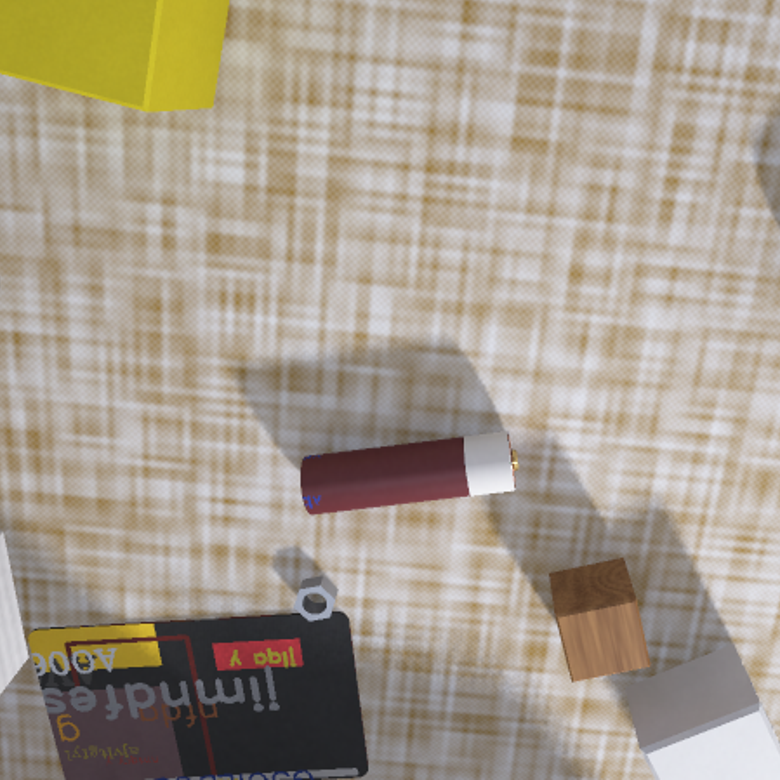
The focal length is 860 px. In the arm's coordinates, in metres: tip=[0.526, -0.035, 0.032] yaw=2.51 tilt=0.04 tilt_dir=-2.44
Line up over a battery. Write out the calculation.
Battery: pixel (409, 473)
Spot straight below the gripper: (443, 343)
Offset right in the image ≈ -0.007 m
Offset up in the image ≈ -0.028 m
Image right, in the arm's axes = (cos(yaw), sin(yaw)) = (cos(2.51), sin(2.51)) = (-0.807, 0.590)
Image up, in the arm's axes = (-sin(yaw), cos(yaw)) = (-0.590, -0.807)
Move = offset right · image right + offset up · image up = -0.007 · (-0.807, 0.590) + (-0.028) · (-0.590, -0.807) = (0.022, 0.018) m
Goal = tip + move = (0.526, -0.035) + (0.022, 0.018) = (0.548, -0.017) m
Length of the move = √(0.022² + 0.018²) = 0.028 m
Already lined up (within 0.02 m)? 0.028 ≥ 0.02, so no
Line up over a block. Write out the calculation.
Block: pixel (85, 18)
Spot straight below the gripper: (443, 343)
Offset right in the image ≈ -0.059 m
Offset up in the image ≈ 0.069 m
Image right, in the arm's axes = (cos(yaw), sin(yaw)) = (cos(2.51), sin(2.51)) = (-0.807, 0.590)
Image up, in the arm's axes = (-sin(yaw), cos(yaw)) = (-0.590, -0.807)
Move = offset right · image right + offset up · image up = -0.059 · (-0.807, 0.590) + 0.069 · (-0.590, -0.807) = (0.007, -0.090) m
Goal = tip + move = (0.526, -0.035) + (0.007, -0.090) = (0.533, -0.125) m
Length of the move = √(0.007² + (-0.090)²) = 0.090 m
Already lined up (within 0.02 m)? 0.090 ≥ 0.02, so no
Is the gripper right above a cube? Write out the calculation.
Cube: pixel (598, 621)
Spot straight below the gripper: (443, 343)
Offset right in the image ≈ 0.037 m
Offset up in the image ≈ -0.063 m
Image right, in the arm's axes = (cos(yaw), sin(yaw)) = (cos(2.51), sin(2.51)) = (-0.807, 0.590)
Image up, in the arm's axes = (-sin(yaw), cos(yaw)) = (-0.590, -0.807)
Move = offset right · image right + offset up · image up = 0.037 · (-0.807, 0.590) + (-0.063) · (-0.590, -0.807) = (0.007, 0.073) m
Goal = tip + move = (0.526, -0.035) + (0.007, 0.073) = (0.533, 0.038) m
Length of the move = √(0.007² + 0.073²) = 0.073 m
Lined up (within 0.02 m)? 0.073 ≥ 0.02, so no
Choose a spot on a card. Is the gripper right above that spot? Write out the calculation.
Card: pixel (204, 699)
Spot straight below the gripper: (443, 343)
Offset right in the image ≈ -0.065 m
Offset up in the image ≈ -0.102 m
Image right, in the arm's axes = (cos(yaw), sin(yaw)) = (cos(2.51), sin(2.51)) = (-0.807, 0.590)
Image up, in the arm's axes = (-sin(yaw), cos(yaw)) = (-0.590, -0.807)
Move = offset right · image right + offset up · image up = -0.065 · (-0.807, 0.590) + (-0.102) · (-0.590, -0.807) = (0.113, 0.044) m
Goal = tip + move = (0.526, -0.035) + (0.113, 0.044) = (0.639, 0.009) m
Length of the move = √(0.113² + 0.044²) = 0.121 m
Lined up (within 0.02 m)? 0.121 ≥ 0.02, so no
